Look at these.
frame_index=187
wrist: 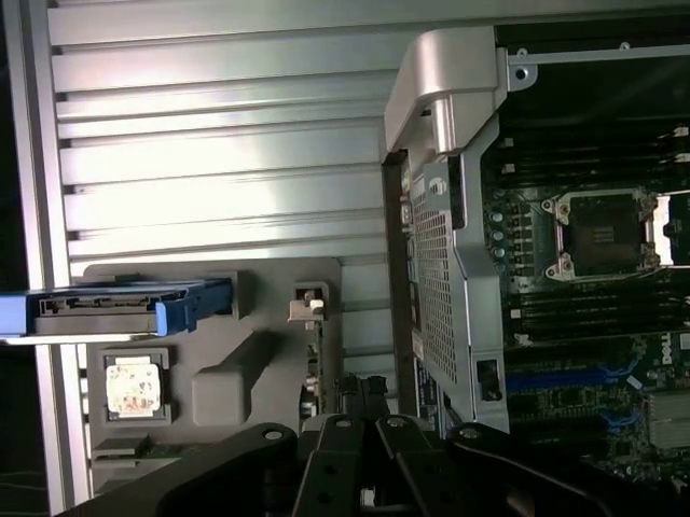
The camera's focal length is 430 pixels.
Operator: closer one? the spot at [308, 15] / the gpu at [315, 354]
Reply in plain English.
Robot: Of the spot at [308, 15] and the gpu at [315, 354], the shallower in depth is the gpu at [315, 354].
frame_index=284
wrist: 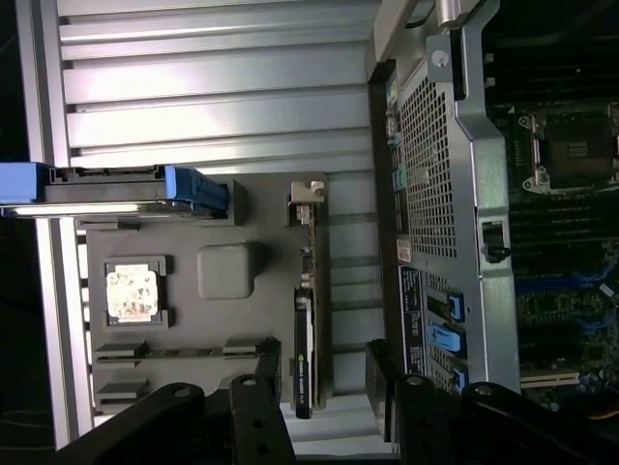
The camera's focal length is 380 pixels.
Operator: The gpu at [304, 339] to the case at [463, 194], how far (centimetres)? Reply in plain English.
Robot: The segment joining the gpu at [304, 339] and the case at [463, 194] has a length of 14.7 cm.
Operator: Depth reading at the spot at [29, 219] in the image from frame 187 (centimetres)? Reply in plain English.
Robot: The camera is separated from the spot at [29, 219] in the image from frame 187 by 36.4 cm.
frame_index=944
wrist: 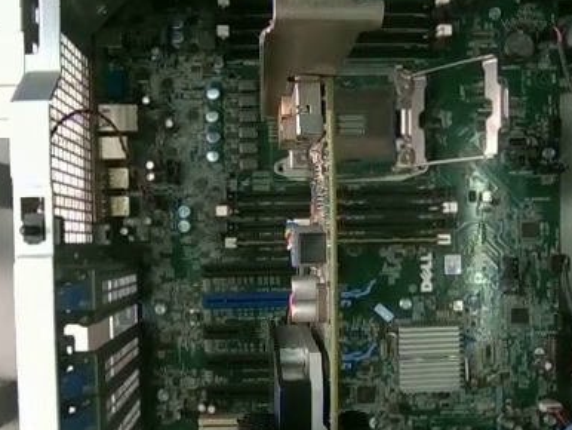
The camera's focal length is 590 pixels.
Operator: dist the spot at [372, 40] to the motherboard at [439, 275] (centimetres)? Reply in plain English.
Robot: Going straight from the spot at [372, 40] to the motherboard at [439, 275] covers 16.3 cm.
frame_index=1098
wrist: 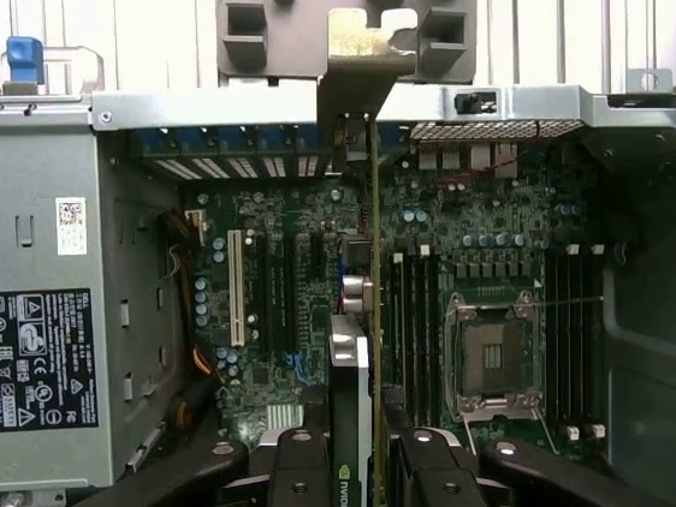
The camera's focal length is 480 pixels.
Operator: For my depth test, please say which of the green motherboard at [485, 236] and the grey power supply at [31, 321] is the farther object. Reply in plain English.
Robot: Seen from the camera, of the green motherboard at [485, 236] and the grey power supply at [31, 321] the further one is the green motherboard.
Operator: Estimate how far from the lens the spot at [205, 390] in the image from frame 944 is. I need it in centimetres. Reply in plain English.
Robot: In camera coordinates, the spot at [205, 390] in the image from frame 944 has a depth of 38.6 cm.
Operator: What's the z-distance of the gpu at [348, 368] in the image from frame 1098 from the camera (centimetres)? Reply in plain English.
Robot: As far as I can tell, the gpu at [348, 368] in the image from frame 1098 is 13.1 cm from the camera.
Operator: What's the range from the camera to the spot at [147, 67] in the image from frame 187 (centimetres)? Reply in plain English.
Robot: From where the picture was taken, the spot at [147, 67] in the image from frame 187 is about 36.3 cm away.
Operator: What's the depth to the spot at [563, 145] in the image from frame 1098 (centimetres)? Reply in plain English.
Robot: From the lens, the spot at [563, 145] in the image from frame 1098 is about 35.1 cm away.
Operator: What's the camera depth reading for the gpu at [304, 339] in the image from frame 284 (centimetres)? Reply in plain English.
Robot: The camera is separated from the gpu at [304, 339] in the image from frame 284 by 27.1 cm.
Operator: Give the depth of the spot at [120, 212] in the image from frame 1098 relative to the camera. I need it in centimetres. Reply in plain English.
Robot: The image puts the spot at [120, 212] in the image from frame 1098 at a depth of 23.6 cm.
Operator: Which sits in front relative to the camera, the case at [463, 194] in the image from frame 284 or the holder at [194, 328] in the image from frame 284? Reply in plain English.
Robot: Of the case at [463, 194] in the image from frame 284 and the holder at [194, 328] in the image from frame 284, nearest the camera position is the case.
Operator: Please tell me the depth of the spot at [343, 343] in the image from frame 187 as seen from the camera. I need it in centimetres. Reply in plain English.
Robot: Along the camera's viewing axis, the spot at [343, 343] in the image from frame 187 is 37.0 cm out.
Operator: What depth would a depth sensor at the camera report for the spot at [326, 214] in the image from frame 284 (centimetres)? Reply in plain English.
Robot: The camera depth at the spot at [326, 214] in the image from frame 284 is 34.8 cm.
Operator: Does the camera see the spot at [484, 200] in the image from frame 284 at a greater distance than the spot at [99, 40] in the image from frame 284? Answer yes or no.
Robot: no
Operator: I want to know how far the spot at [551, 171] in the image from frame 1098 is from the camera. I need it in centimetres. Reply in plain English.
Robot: In camera coordinates, the spot at [551, 171] in the image from frame 1098 has a depth of 37.7 cm.
